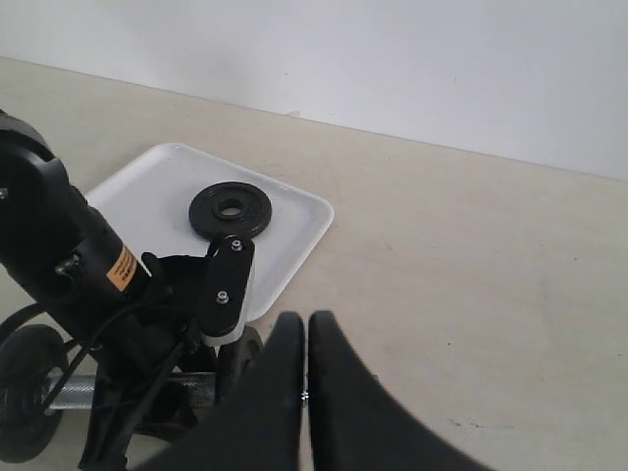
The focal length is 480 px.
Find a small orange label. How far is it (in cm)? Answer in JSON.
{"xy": [121, 274], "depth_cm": 27.5}
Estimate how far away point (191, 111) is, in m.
0.71
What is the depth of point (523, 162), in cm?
65.1
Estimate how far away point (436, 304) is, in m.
0.47
